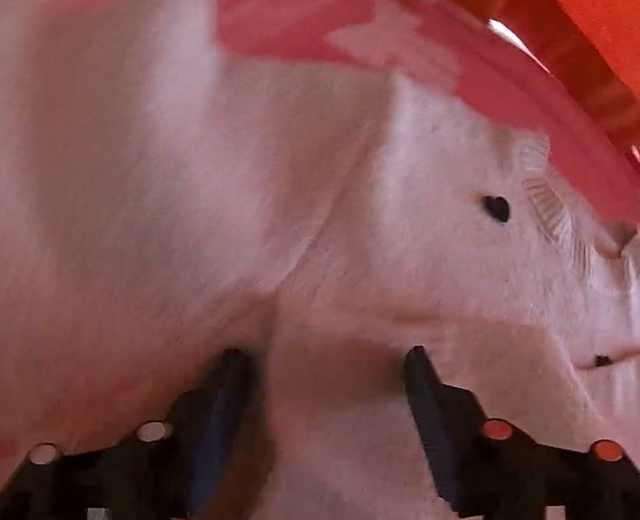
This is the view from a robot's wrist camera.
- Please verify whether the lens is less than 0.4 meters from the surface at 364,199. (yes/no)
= yes
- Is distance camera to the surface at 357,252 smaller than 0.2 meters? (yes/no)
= yes
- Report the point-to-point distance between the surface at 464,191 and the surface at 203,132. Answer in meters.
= 0.126
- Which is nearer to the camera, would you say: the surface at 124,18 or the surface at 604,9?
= surface at 124,18
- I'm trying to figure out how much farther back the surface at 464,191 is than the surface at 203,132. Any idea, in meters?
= 0.046
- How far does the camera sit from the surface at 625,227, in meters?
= 0.266
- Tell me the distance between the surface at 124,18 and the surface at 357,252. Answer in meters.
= 0.152
